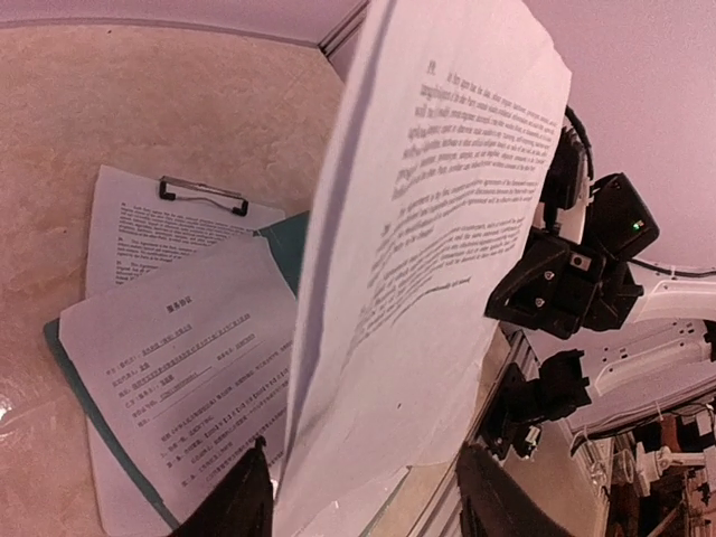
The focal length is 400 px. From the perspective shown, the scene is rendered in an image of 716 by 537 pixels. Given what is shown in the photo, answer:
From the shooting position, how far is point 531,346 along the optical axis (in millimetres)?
776

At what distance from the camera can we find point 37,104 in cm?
26.8

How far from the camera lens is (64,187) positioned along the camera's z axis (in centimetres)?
26.9

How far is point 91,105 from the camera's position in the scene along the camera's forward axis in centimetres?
31.5

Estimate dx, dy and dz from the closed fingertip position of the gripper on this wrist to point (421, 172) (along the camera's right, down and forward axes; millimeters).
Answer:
(16, -77, 12)

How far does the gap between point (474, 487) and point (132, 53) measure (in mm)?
531

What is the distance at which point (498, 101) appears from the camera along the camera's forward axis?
124 mm

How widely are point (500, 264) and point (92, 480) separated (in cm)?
29.6

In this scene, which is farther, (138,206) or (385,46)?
(138,206)

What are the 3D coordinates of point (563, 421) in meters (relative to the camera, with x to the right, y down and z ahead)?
(0.436, 0.325, 0.725)

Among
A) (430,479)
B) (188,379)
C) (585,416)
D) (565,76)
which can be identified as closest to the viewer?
(565,76)

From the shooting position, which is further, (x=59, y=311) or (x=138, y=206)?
(x=138, y=206)

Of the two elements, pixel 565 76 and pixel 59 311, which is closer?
pixel 565 76

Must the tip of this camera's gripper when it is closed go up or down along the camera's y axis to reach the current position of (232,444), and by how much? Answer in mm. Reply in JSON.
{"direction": "down", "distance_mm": 88}

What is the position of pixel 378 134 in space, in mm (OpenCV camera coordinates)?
(4, -29, 83)

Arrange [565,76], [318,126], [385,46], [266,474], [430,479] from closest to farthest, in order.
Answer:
[385,46] < [266,474] < [565,76] < [430,479] < [318,126]

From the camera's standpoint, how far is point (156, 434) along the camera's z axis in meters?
0.24

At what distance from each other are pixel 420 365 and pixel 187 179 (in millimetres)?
302

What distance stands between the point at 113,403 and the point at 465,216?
0.835 ft

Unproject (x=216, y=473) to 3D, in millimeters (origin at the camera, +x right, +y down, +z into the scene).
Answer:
(-108, 155, 260)

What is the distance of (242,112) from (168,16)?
212mm

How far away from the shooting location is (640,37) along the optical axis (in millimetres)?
469

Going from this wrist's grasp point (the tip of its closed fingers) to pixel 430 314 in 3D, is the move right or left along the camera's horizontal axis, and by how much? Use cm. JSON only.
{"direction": "right", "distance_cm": 3.1}

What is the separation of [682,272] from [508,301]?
0.27 m

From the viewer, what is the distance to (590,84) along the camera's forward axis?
1.811ft

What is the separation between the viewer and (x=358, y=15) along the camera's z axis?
718mm

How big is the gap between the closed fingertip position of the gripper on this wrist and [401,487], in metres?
0.34
